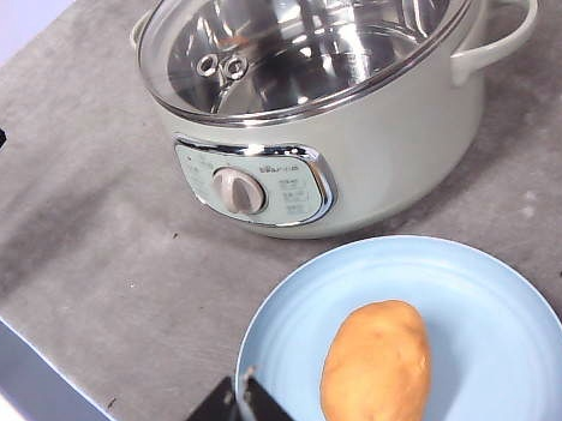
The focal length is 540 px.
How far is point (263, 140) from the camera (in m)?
0.338
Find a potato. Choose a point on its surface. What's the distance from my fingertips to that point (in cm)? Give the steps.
Where the fingertips would meet: pixel (238, 390), depth ≈ 13.4 cm
Potato: pixel (375, 386), depth ≈ 29.6 cm
Forward = object depth − fingertip depth = 29.6 − 13.4 = 16.2 cm
Right of the fingertips ≈ 7.4 cm
Down from the fingertips ≈ 2.9 cm
Total distance = √(forward² + right² + down²) = √(16.2² + 7.4² + 2.9²) = 18.0 cm
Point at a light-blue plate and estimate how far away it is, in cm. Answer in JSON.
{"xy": [500, 414], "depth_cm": 32.0}
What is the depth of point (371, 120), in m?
0.327
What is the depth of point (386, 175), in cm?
36.3
